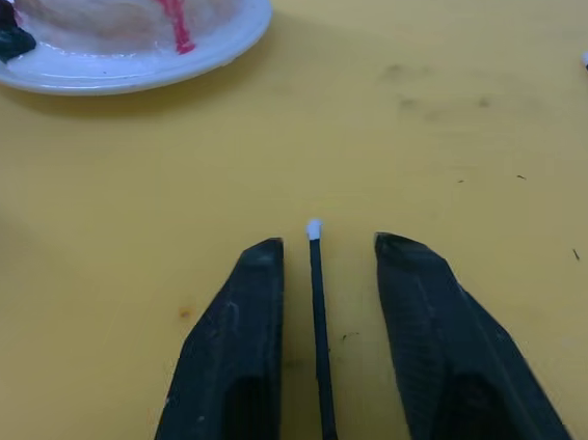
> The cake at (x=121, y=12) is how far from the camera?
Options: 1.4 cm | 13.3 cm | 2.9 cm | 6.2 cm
13.3 cm
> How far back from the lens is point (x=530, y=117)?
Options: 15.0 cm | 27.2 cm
15.0 cm
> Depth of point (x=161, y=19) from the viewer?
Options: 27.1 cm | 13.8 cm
13.8 cm
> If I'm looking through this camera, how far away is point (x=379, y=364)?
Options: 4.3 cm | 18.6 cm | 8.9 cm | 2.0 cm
8.9 cm
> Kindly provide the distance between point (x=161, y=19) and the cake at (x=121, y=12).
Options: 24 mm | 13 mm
13 mm
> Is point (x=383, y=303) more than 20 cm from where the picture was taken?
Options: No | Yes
No
